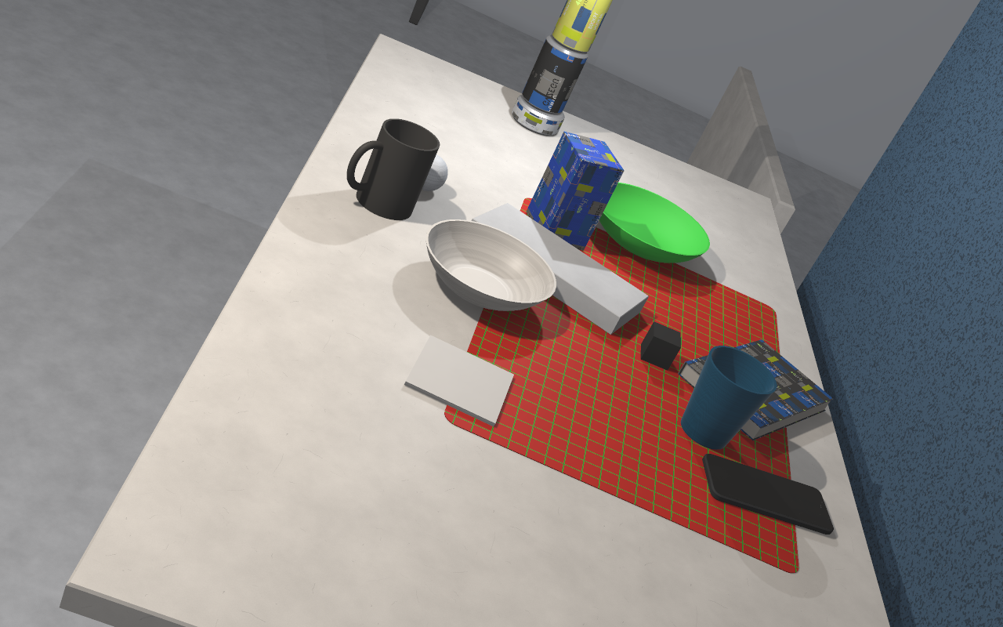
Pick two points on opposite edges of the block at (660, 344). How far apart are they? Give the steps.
True size ≈ 4.9 cm
Edges: (653, 363), (668, 327)
Size in pixels = √((668 - 653)² + (363 - 327)²) = 39 px
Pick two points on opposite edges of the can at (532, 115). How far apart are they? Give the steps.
True size ≈ 8.2 cm
Edges: (513, 107), (559, 127)
Size in pixels = √((559 - 513)² + (127 - 107)²) = 50 px
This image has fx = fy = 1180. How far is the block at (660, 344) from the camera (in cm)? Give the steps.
Depth = focal length · true size / size in pixels = 1180 · 4.9 / 39 = 148.3 cm
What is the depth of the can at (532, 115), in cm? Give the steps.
Depth = focal length · true size / size in pixels = 1180 · 8.2 / 50 = 193.5 cm
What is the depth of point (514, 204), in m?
1.690
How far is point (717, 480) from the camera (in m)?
1.298
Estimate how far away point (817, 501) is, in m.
1.344
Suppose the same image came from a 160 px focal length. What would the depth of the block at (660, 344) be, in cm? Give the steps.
Depth = focal length · true size / size in pixels = 160 · 4.9 / 39 = 20.1 cm
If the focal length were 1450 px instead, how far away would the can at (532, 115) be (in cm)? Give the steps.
Depth = focal length · true size / size in pixels = 1450 · 8.2 / 50 = 237.8 cm
